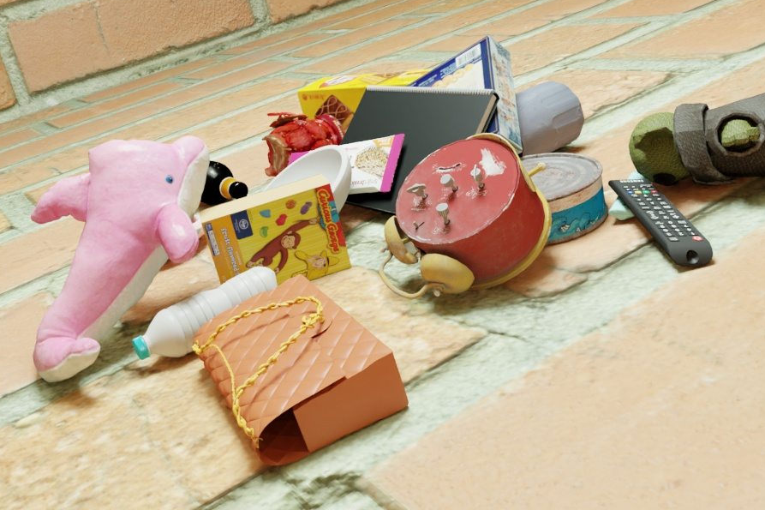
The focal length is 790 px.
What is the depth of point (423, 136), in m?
0.858
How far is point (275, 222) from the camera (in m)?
0.744
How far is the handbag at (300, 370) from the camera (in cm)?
58.2
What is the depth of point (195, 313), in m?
0.670
